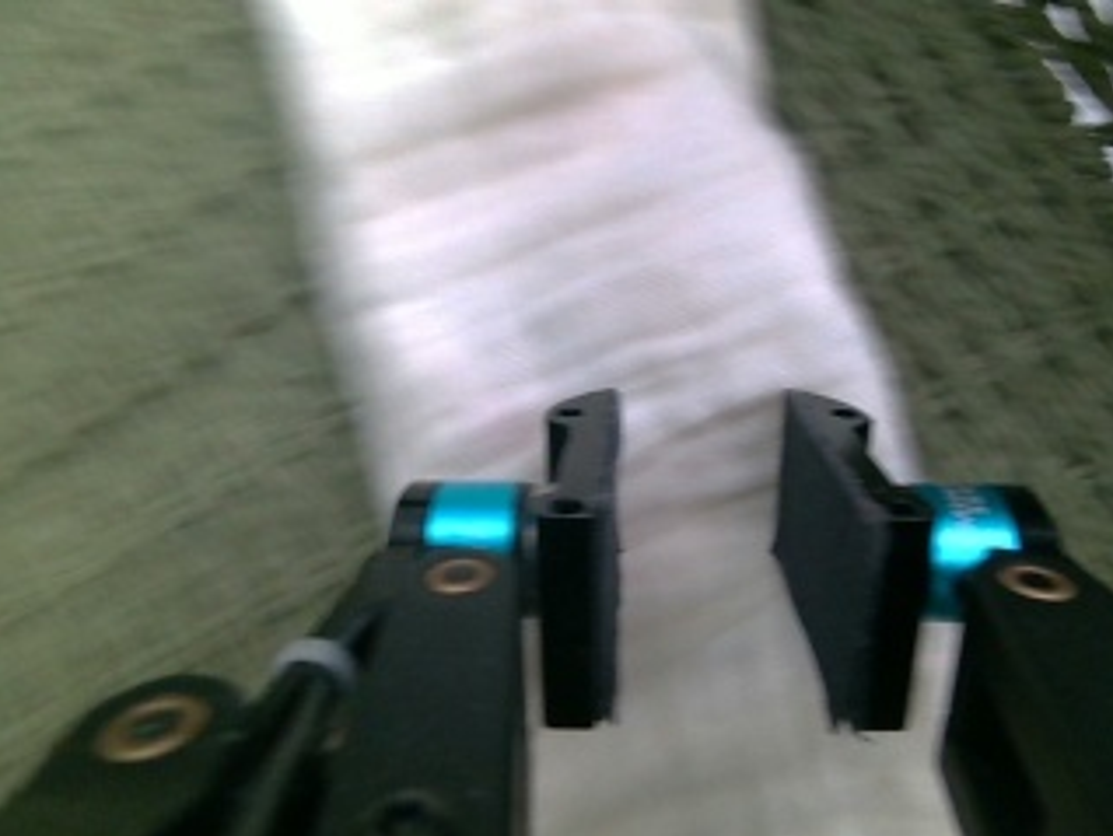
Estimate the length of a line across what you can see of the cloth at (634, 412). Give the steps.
Real size ~ 9.2 cm
Opposite edges: (376, 481), (883, 347)
Apparent size = sqrt((883 - 376)**2 + (481 - 347)**2) = 524 px
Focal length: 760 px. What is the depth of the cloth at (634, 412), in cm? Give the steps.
Distance = focal length * real size / apparent size = 760 * 9.2 / 524 = 13.3 cm
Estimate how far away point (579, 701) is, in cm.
7.9
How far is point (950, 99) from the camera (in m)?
0.133
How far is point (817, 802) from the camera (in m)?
0.111
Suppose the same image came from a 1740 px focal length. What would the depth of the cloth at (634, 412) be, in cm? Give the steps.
Distance = focal length * real size / apparent size = 1740 * 9.2 / 524 = 30.5 cm
